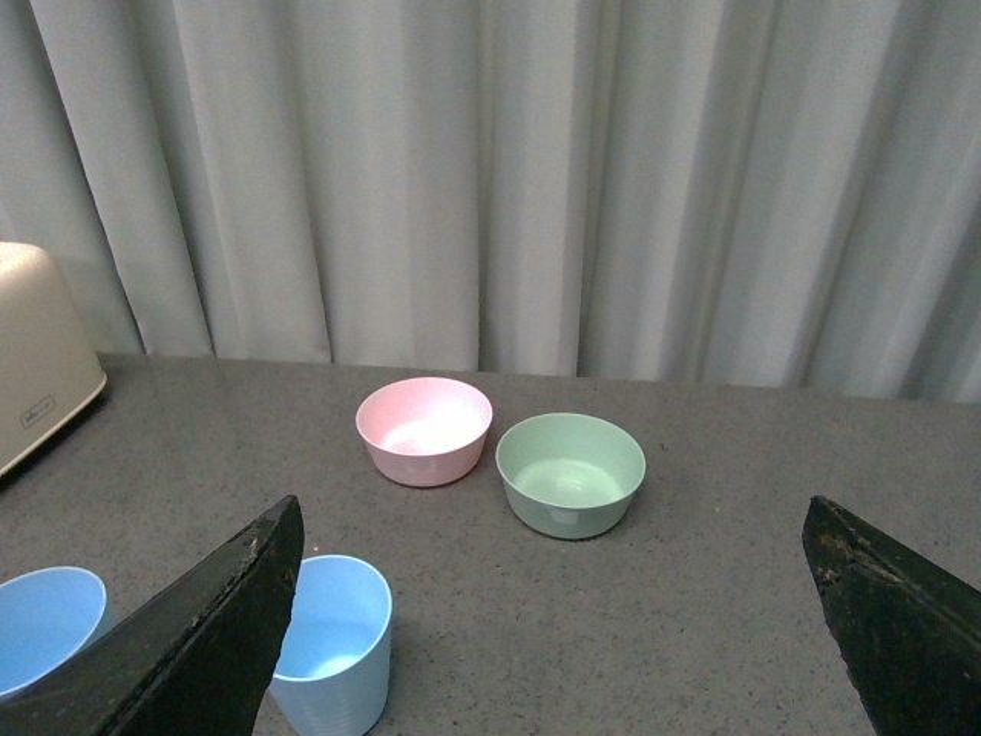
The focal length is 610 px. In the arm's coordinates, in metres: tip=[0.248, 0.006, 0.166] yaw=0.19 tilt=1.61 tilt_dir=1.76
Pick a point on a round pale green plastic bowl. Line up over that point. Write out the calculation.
Round pale green plastic bowl: pixel (570, 474)
Going straight down, the gripper lands: below the image
Gap right in the image ≈ 0.056 m
Gap up in the image ≈ 0.352 m
Image right, in the arm's axes = (cos(yaw), sin(yaw)) = (cos(0.19), sin(0.19)) = (0.982, 0.189)
Image up, in the arm's axes = (-sin(yaw), cos(yaw)) = (-0.189, 0.982)
Move = gap right × image right + gap up × image up = 0.056 × (0.982, 0.189) + 0.352 × (-0.189, 0.982) = (-0.012, 0.356) m
Goal = tip + move = (0.248, 0.006) + (-0.012, 0.356) = (0.236, 0.362) m
Length of the move = √((-0.012)² + 0.356²) = 0.356 m
Lined up before the move (within 0.02 m)? 0.356 ≥ 0.02, so no
